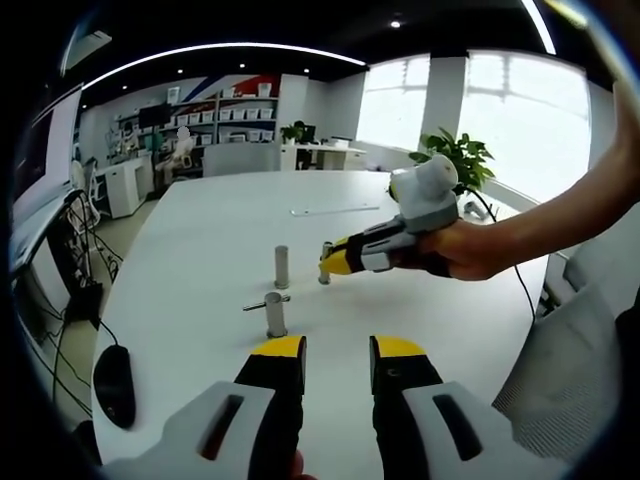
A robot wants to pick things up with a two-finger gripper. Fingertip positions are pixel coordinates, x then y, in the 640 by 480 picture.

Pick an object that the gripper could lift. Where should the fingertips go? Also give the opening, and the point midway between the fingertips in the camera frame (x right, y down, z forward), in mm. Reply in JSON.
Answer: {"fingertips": [[268, 267], [294, 266]], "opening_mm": 40, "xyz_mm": [-78, 33, 299]}

